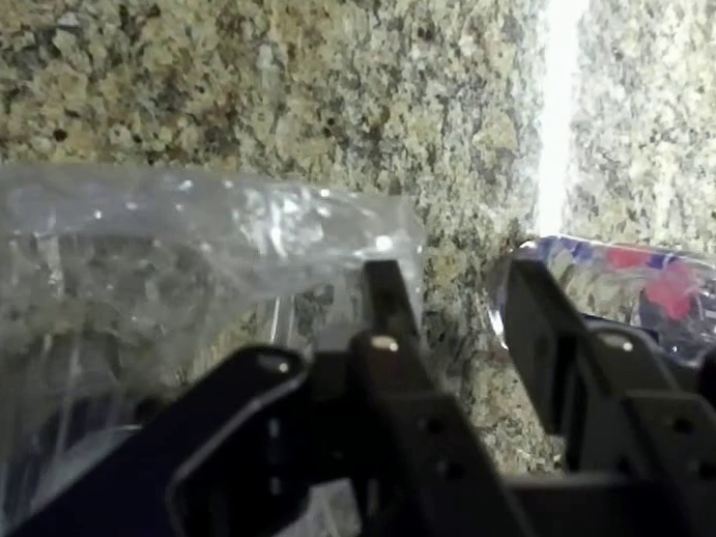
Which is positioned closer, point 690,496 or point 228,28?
point 690,496

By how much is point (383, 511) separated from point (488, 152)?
1.113 feet

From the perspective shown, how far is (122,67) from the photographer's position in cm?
32.0

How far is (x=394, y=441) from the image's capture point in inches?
3.77

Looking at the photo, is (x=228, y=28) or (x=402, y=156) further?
(x=402, y=156)

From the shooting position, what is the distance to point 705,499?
0.279 feet

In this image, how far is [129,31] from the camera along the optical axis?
320mm

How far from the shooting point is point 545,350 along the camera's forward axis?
14.8cm

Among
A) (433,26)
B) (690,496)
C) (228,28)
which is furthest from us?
(433,26)

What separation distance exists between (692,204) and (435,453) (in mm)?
448

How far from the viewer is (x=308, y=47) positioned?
35.8 cm

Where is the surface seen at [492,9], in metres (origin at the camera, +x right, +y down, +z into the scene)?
(0.071, -0.138, 0.403)

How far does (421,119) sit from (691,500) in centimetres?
32.3

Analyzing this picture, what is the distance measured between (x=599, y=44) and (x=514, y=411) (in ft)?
0.709

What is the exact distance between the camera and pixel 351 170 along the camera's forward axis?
0.376 meters

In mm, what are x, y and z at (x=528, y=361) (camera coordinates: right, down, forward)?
(36, 19, 162)

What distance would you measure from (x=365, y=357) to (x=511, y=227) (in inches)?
12.39

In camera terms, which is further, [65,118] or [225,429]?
[65,118]

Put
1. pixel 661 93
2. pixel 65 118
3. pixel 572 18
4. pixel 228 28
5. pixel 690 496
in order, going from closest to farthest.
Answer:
pixel 690 496, pixel 65 118, pixel 228 28, pixel 572 18, pixel 661 93

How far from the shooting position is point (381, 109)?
380 millimetres

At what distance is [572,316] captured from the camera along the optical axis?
141 millimetres

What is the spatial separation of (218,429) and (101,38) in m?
0.259

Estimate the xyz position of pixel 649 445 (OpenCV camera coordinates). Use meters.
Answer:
(0.036, 0.022, 0.096)
